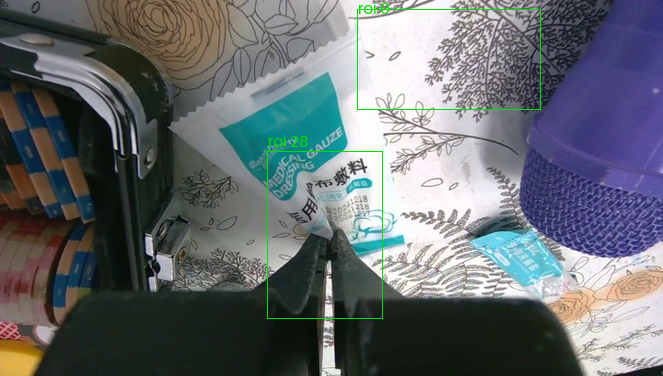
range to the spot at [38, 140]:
8 cm.
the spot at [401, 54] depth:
11 cm.
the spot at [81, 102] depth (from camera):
8 cm.
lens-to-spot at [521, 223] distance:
15 cm.
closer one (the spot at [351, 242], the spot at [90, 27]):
The spot at [90, 27].
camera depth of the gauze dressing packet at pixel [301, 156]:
11 cm.
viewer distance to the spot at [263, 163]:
10 cm.
